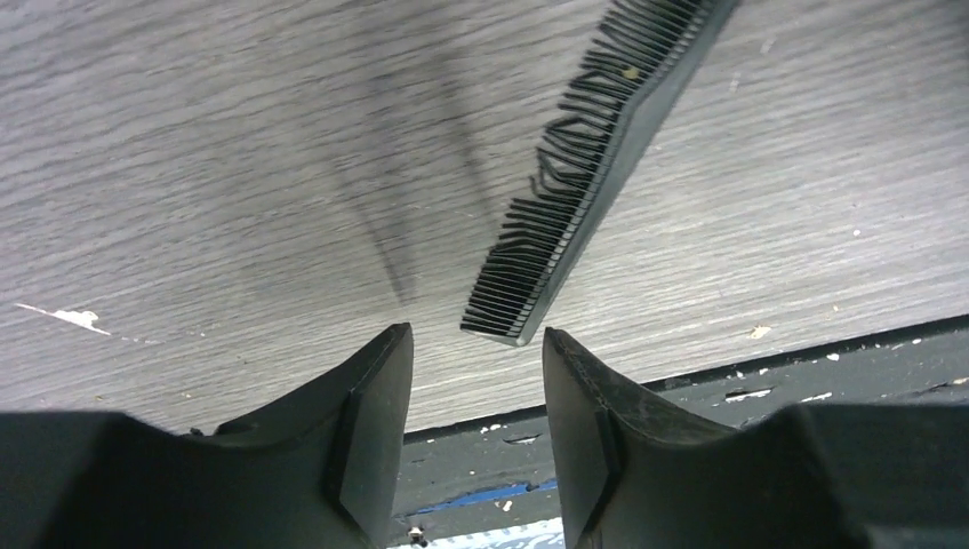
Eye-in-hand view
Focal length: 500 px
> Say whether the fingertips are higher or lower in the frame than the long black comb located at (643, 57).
Lower.
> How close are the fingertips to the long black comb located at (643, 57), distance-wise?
3.4 in.
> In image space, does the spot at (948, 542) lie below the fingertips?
Yes.
